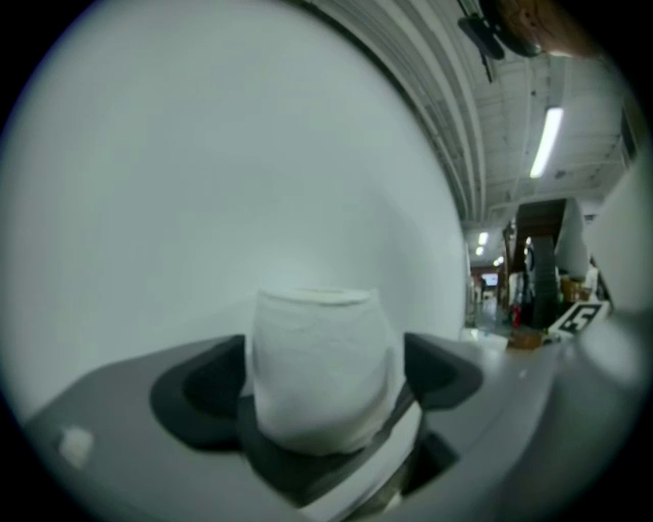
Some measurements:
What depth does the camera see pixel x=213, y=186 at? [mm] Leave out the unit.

101

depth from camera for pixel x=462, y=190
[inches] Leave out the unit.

63.4

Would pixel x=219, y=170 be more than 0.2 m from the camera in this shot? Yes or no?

No.

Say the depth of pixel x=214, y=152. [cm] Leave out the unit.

9.9

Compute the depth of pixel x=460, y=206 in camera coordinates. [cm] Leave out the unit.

231.8

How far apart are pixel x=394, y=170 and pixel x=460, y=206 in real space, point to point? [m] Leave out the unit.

3.207

